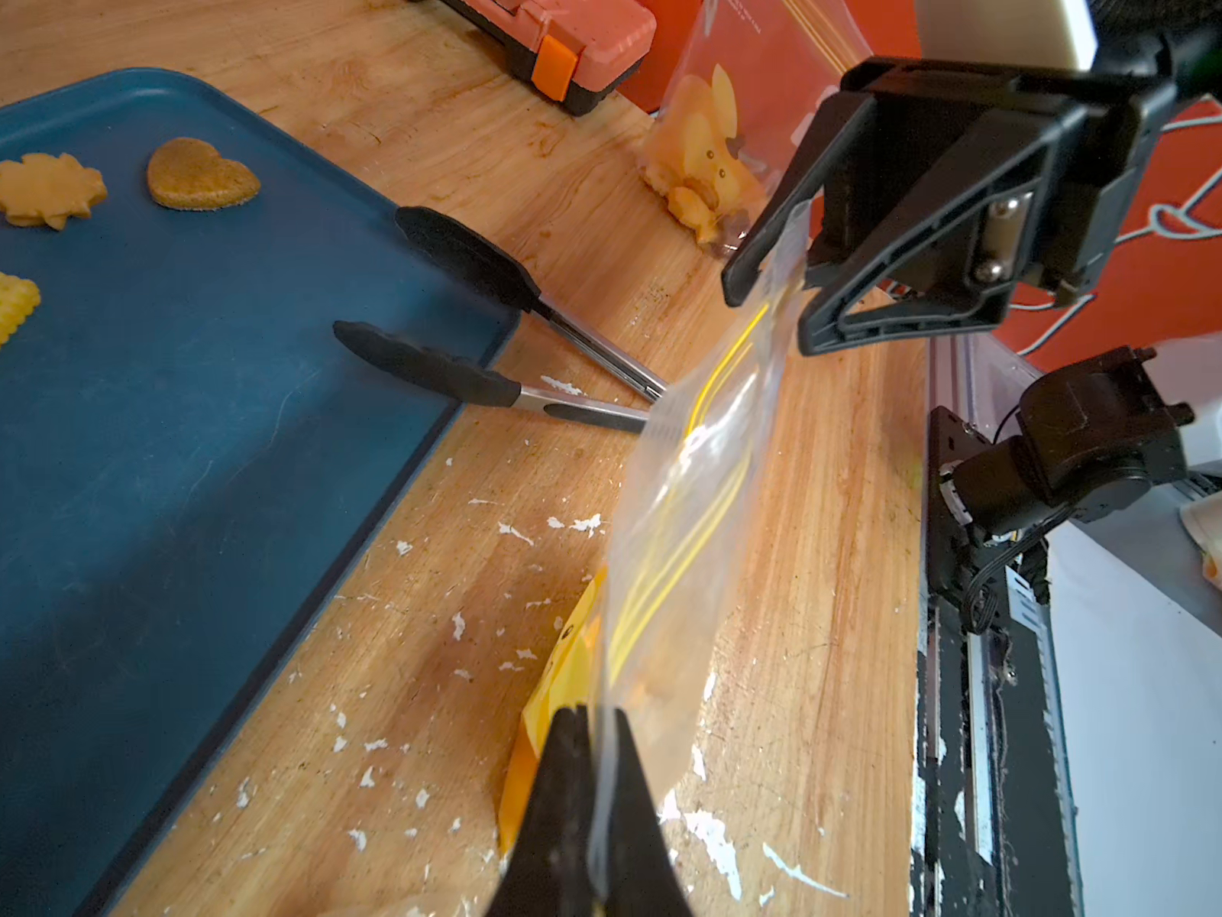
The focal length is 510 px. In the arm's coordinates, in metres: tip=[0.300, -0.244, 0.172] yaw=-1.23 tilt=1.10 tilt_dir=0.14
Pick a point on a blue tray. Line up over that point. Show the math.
Blue tray: pixel (123, 504)
Where the gripper would land: (467, 776)
Gap right in the image ≈ -0.153 m
Gap up in the image ≈ 0.087 m
Image right, in the arm's axes = (cos(yaw), sin(yaw)) = (cos(-1.23), sin(-1.23)) = (0.334, -0.942)
Image up, in the arm's axes = (-sin(yaw), cos(yaw)) = (0.942, 0.334)
Move = gap right × image right + gap up × image up = -0.153 × (0.334, -0.942) + 0.087 × (0.942, 0.334) = (0.031, 0.173) m
New position = tip + move = (0.300, -0.244) + (0.031, 0.173) = (0.331, -0.071) m
Length of the move = √(0.031² + 0.173²) = 0.176 m
Lined up already (within 0.02 m)? 0.176 ≥ 0.02, so no
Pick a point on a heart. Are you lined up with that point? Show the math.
Heart: pixel (194, 179)
Where the gripper would land: (467, 776)
Gap right in the image ≈ -0.190 m
Gap up in the image ≈ 0.260 m
Image right, in the arm's axes = (cos(yaw), sin(yaw)) = (cos(-1.23), sin(-1.23)) = (0.334, -0.942)
Image up, in the arm's axes = (-sin(yaw), cos(yaw)) = (0.942, 0.334)
Move = gap right × image right + gap up × image up = -0.190 × (0.334, -0.942) + 0.260 × (0.942, 0.334) = (0.181, 0.266) m
New position = tip + move = (0.300, -0.244) + (0.181, 0.266) = (0.481, 0.022) m
Length of the move = √(0.181² + 0.266²) = 0.322 m
Lined up (within 0.02 m)? 0.322 ≥ 0.02, so no
